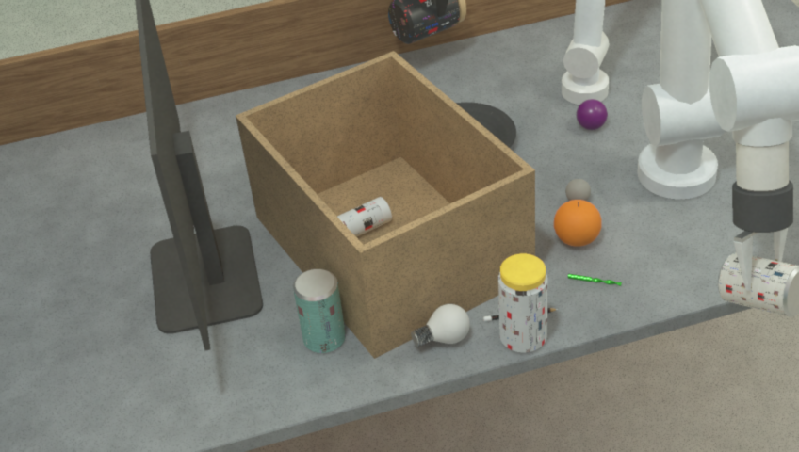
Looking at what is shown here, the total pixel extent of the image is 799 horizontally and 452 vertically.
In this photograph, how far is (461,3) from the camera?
2.22m

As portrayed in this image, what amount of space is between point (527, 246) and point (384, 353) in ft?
0.91

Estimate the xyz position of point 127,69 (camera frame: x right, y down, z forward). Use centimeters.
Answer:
(-51.6, -29.8, 220.6)

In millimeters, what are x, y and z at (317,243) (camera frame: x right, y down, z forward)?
(-125, 26, 1767)

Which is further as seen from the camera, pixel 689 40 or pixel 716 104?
pixel 689 40

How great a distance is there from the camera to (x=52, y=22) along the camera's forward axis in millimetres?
4316

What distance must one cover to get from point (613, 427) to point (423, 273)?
3.963 ft

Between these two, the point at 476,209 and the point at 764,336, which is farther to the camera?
the point at 764,336

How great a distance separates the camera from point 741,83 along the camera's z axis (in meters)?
1.53

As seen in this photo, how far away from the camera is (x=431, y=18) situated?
7.182 feet

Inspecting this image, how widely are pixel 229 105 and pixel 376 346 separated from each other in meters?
0.74

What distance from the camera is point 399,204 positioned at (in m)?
2.01

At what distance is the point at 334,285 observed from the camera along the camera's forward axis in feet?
5.59

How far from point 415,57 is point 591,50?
15.66 inches

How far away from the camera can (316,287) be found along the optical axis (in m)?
1.70

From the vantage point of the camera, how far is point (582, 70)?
2.14 m

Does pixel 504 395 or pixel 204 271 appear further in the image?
pixel 504 395
